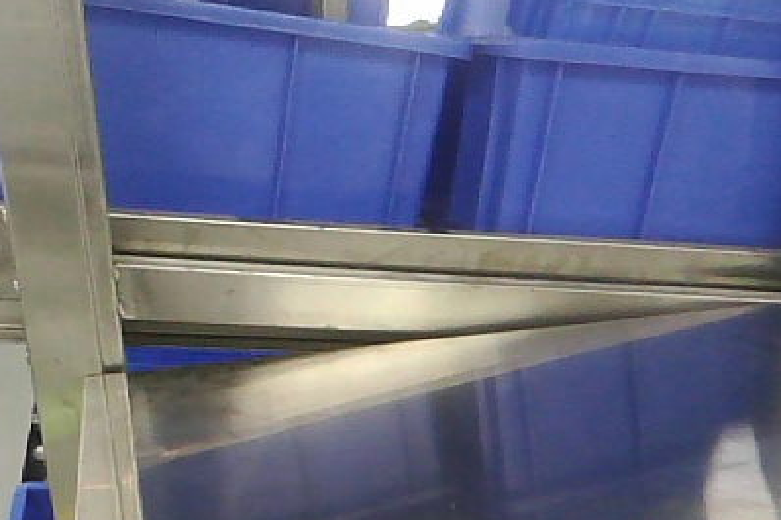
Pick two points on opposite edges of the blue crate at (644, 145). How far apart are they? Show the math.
Physical span ~ 14.0 cm
Endpoints: (636, 237), (653, 52)
Span in the image = sqrt((653 - 636)**2 + (237 - 52)**2) = 186 px
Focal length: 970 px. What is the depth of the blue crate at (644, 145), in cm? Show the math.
Distance from the camera = focal length * physical span / span in the image = 970 * 14.0 / 186 = 73.0 cm
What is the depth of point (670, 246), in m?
0.758
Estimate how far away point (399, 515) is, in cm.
45.4
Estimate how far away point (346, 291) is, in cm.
68.5
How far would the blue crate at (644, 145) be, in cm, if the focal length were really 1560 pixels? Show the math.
Distance from the camera = focal length * physical span / span in the image = 1560 * 14.0 / 186 = 117.4 cm
